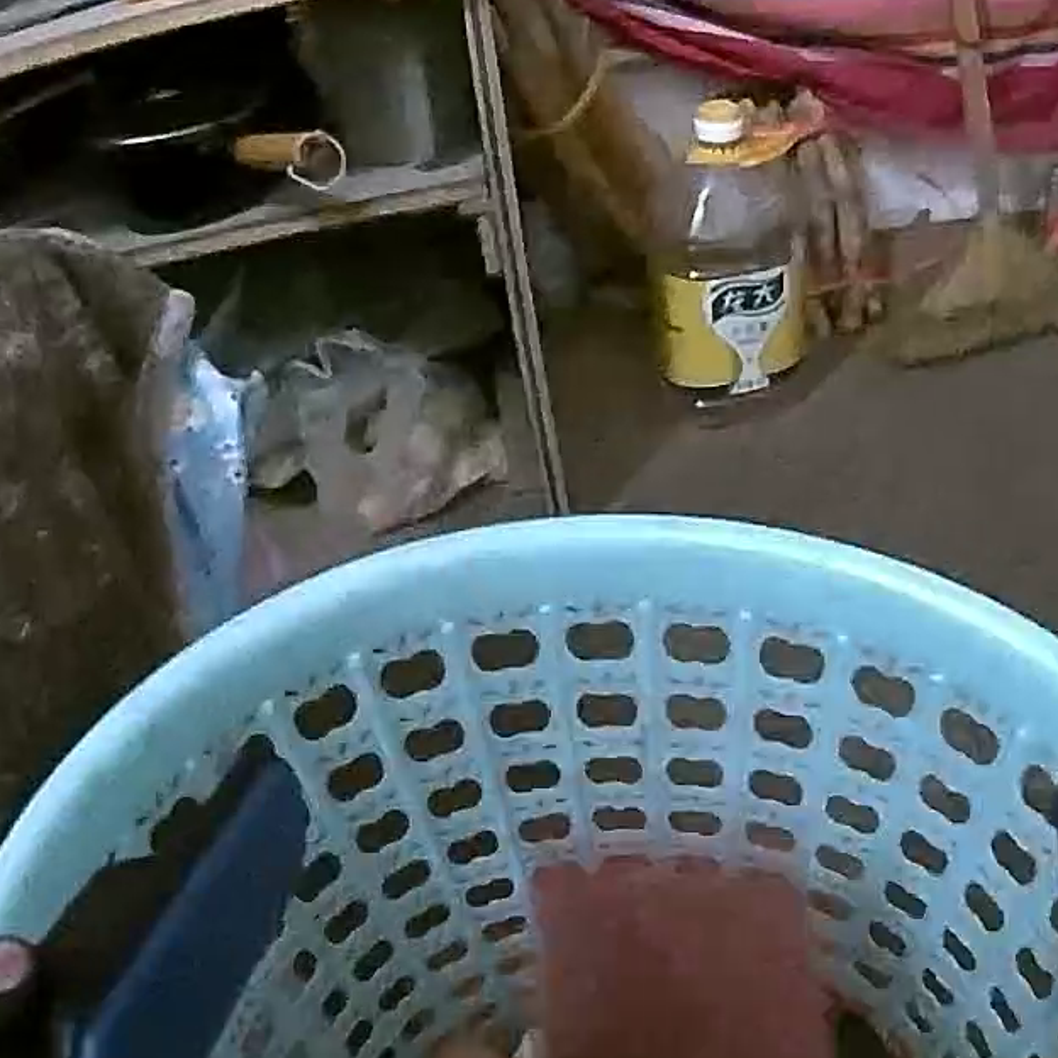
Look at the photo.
how wide would u say the oil bottle at x=723, y=253 is
A rough figure will do.
Answer: 152 mm
Compare the depth of the oil bottle at x=723, y=253 and the broom at x=1006, y=292. Which is farther?
Answer: the broom
i need the depth for the light blue basket
A rough figure will do.
Answer: 259 mm
For the log: distance between the light blue basket at x=487, y=706 and the broom at x=1006, y=292? A rough figure will do.
Answer: 1106 mm
Guess the length of the oil bottle at x=723, y=253. A rough figure will do.
Answer: 326 mm
